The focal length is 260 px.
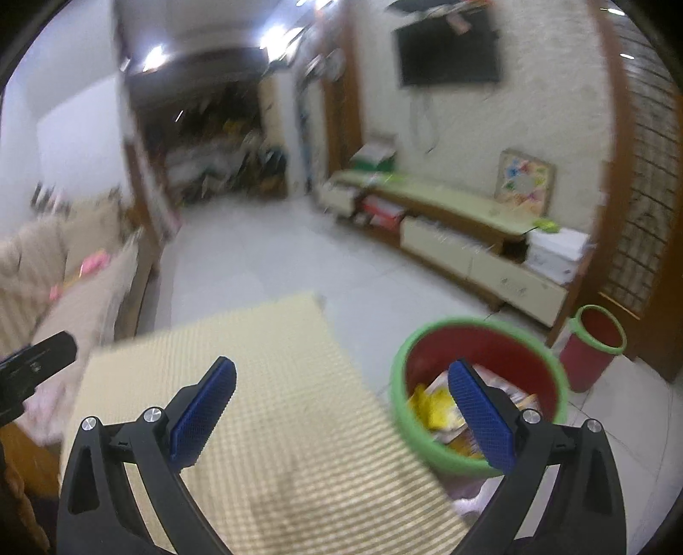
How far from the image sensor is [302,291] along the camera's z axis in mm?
1362

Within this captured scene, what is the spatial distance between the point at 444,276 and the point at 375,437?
1.237m

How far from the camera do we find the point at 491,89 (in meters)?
0.957

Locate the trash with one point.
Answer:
(436, 410)

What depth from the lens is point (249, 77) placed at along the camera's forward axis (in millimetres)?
2948

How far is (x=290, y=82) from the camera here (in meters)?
2.480

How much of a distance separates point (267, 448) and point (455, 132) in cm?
168.3

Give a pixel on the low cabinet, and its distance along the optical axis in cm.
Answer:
(478, 252), 105.9 cm

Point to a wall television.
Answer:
(448, 51)

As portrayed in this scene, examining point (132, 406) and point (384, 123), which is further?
point (384, 123)

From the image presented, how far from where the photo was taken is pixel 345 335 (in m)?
1.058

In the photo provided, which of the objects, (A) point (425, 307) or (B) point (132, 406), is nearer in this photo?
(B) point (132, 406)

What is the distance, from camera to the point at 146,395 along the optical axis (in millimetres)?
307

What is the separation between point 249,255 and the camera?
1828 millimetres

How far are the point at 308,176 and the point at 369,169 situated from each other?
4.952ft

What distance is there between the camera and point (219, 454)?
0.240m

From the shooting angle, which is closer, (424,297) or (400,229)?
(424,297)

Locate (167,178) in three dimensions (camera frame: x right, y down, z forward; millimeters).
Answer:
(-2434, -1418, 2896)

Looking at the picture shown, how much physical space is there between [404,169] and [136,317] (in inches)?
76.24

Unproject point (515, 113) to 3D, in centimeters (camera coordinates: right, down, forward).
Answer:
(87.6, -84.4, 91.9)

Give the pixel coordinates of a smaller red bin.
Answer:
[592,346]
